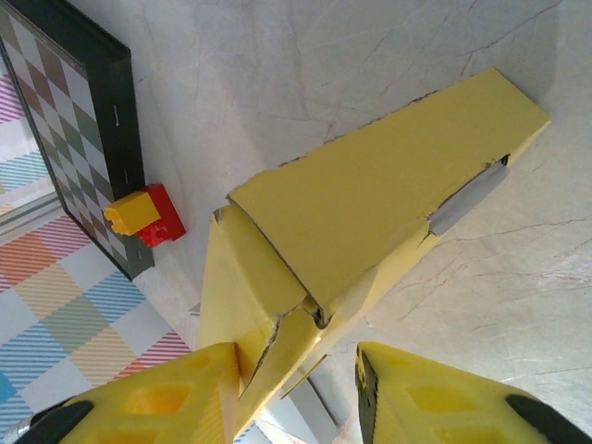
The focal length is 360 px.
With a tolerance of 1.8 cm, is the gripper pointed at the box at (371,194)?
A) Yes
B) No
B)
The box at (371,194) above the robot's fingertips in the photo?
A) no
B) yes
B)
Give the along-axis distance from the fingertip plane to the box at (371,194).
0.012 m
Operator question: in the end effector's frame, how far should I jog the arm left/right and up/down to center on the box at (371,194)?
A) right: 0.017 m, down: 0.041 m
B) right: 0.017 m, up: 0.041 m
B)
